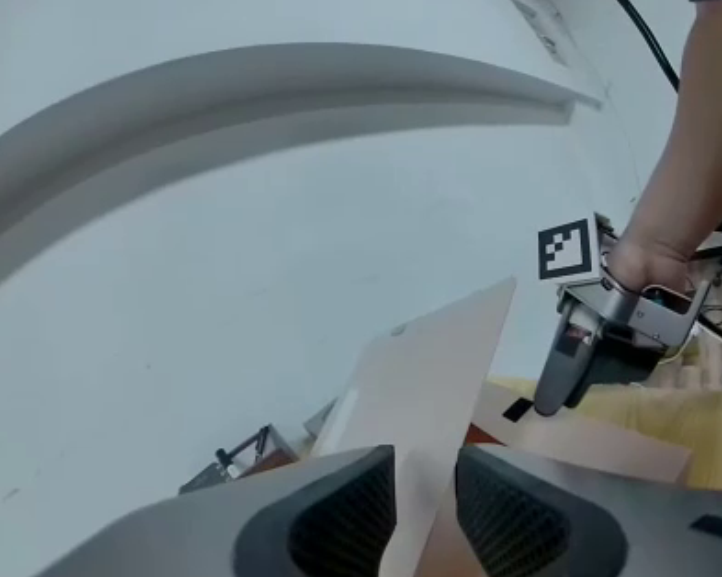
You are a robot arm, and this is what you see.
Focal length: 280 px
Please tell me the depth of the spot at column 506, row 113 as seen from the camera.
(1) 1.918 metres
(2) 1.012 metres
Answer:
2
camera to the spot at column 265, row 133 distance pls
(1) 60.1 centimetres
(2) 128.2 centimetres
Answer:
1
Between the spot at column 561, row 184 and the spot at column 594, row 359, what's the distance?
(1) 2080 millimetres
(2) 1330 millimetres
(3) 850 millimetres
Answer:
2
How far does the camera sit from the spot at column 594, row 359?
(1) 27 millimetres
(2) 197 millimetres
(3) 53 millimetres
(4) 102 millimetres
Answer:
2
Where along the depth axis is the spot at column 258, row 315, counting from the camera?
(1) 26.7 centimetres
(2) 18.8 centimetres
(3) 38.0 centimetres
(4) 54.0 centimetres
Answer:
4
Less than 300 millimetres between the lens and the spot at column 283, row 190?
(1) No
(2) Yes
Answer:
1
